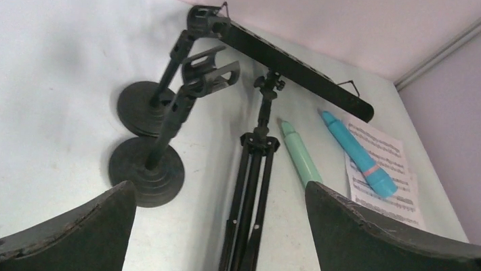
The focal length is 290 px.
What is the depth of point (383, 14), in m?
0.763
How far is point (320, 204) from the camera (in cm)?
12.6
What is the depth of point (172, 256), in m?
0.397
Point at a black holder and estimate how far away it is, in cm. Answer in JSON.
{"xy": [238, 261], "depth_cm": 39.0}
